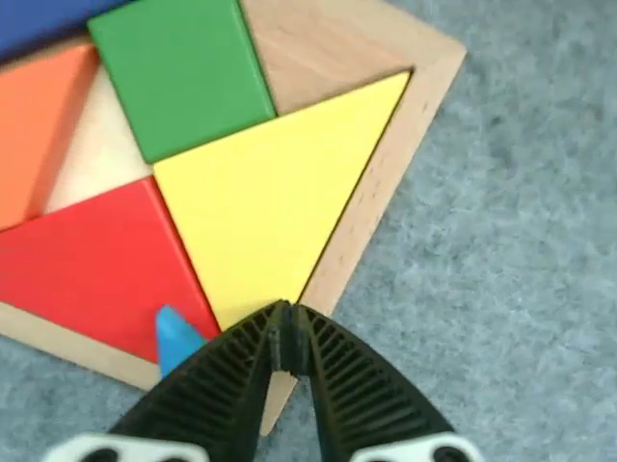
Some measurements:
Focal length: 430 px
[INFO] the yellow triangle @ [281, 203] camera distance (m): 0.115
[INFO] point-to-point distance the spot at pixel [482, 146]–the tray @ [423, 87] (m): 0.026
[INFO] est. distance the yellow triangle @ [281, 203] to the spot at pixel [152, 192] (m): 0.033
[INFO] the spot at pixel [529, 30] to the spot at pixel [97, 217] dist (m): 0.123
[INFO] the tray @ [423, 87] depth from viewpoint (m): 0.108
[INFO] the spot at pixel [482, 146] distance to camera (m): 0.120
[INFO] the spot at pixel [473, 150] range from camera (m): 0.121
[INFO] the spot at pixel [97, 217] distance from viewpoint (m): 0.115
